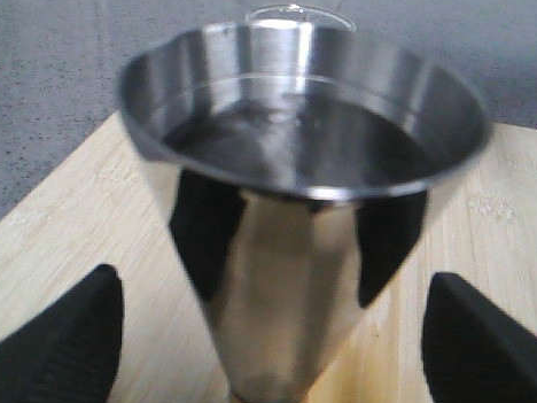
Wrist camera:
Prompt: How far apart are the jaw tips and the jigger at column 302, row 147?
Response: 44 millimetres

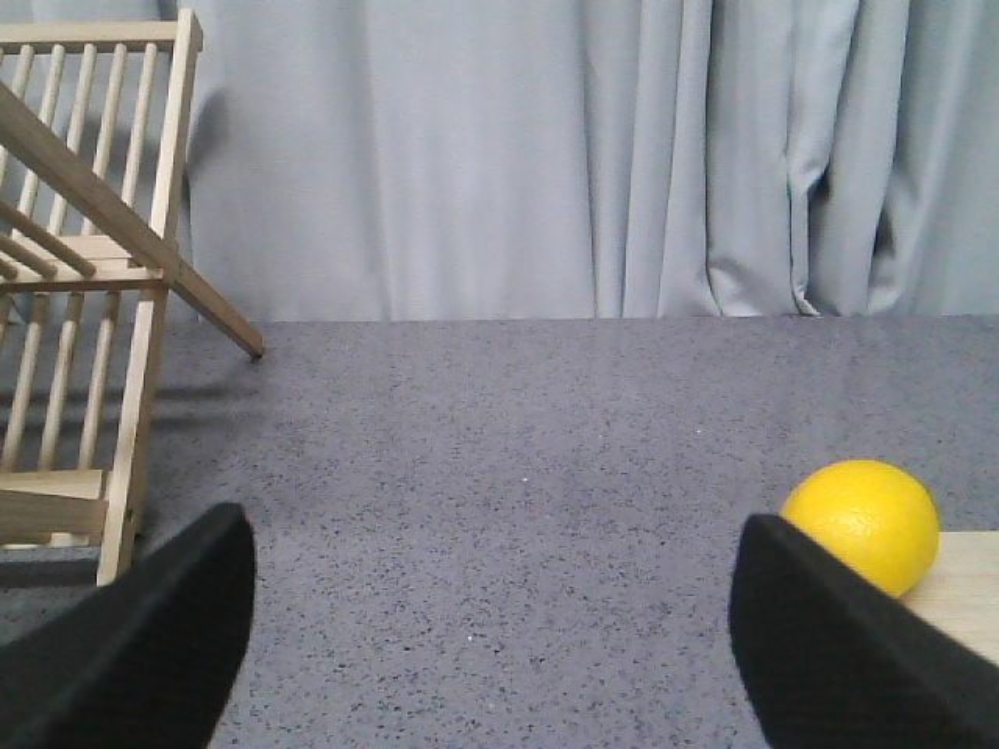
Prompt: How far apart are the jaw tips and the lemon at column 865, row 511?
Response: 297 millimetres

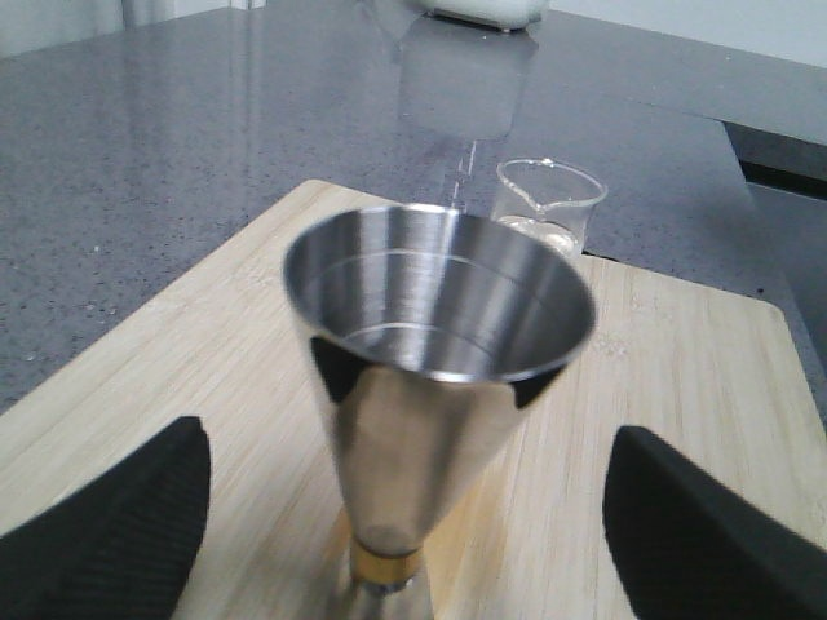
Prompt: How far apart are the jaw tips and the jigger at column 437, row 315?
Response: 28 millimetres

